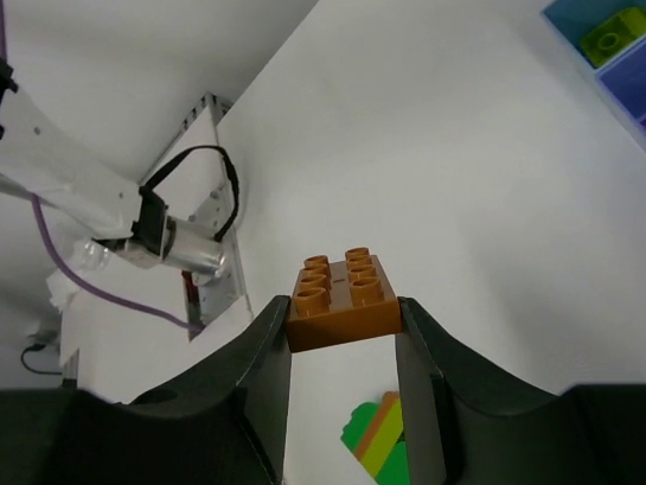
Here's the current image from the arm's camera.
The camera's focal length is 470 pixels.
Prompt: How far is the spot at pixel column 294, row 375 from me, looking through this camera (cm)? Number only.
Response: 50.4

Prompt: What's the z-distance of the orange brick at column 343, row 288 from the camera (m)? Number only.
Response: 0.146

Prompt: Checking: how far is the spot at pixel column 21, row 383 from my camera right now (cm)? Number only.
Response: 149.5

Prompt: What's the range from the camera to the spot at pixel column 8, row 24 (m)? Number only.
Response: 0.714

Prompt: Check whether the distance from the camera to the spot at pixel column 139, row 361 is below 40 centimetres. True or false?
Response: false

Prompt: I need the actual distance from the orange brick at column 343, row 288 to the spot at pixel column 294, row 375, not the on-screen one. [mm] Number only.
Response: 382

